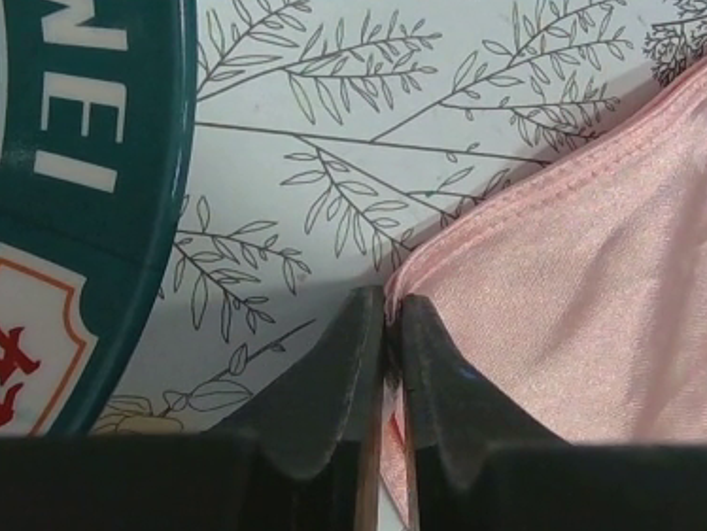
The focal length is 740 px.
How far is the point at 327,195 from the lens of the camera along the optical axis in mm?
142

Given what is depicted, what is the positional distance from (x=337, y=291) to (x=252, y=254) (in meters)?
0.02

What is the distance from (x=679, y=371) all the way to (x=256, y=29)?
147 millimetres

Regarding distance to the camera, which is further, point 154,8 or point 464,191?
point 464,191

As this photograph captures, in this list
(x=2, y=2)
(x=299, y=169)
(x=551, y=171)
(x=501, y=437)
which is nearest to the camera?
(x=501, y=437)

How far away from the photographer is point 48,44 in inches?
4.01

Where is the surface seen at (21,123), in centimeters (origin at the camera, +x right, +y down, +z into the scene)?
(-4.6, -2.0, 10.5)

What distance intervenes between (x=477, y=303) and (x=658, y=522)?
13.2 cm

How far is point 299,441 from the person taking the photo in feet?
0.26

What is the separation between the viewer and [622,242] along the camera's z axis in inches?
6.95

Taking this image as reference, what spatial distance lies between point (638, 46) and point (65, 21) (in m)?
0.12

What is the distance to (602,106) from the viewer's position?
164 mm

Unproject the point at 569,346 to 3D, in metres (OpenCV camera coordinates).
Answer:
(0.053, 0.020, 0.179)

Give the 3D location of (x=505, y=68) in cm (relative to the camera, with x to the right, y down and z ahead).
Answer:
(3.2, -4.1, 15.1)

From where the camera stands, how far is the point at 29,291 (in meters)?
0.11

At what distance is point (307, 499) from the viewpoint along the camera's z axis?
2.18 inches

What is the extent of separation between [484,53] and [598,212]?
0.05 m

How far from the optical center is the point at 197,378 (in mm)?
142

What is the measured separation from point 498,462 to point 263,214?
0.10 m

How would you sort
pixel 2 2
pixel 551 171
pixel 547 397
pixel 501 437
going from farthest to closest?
pixel 547 397 → pixel 551 171 → pixel 2 2 → pixel 501 437

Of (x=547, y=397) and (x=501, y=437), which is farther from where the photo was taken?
(x=547, y=397)

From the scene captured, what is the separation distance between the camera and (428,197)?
15.2cm

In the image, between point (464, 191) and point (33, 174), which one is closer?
point (33, 174)
